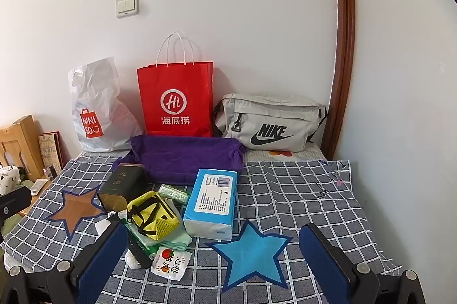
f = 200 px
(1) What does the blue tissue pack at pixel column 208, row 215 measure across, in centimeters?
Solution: Best guess: 9.2 cm.
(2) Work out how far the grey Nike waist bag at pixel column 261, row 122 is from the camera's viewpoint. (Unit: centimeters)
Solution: Approximately 62.2 cm.
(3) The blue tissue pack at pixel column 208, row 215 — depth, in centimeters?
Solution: Roughly 36.3 cm from the viewpoint.
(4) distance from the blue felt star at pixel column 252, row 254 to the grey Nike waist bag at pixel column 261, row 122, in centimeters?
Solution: Close to 41.7 cm.
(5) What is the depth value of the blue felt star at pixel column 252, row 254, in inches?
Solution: Roughly 13.7 in from the viewpoint.
